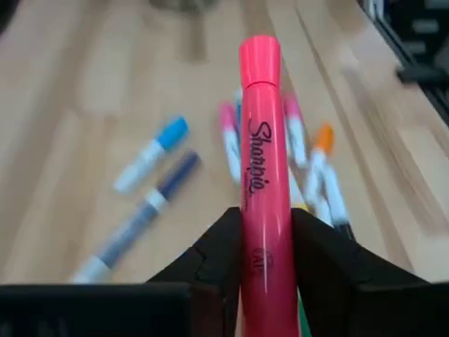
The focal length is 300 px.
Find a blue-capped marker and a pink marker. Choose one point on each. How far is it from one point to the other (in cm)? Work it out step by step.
Blue-capped marker: at (175, 132), depth ≈ 26.0 cm
Pink marker: at (268, 284), depth ≈ 8.7 cm
Difference in the image plane ≈ 9.2 cm
Depth difference = 26.0 − 8.7 = 17.3 cm
Total distance = √(difference in the image plane² + depth difference²) = √(9.2² + 17.3²) = 19.6 cm
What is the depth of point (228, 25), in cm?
39.9
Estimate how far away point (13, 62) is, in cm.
33.3
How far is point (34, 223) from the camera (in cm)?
21.4
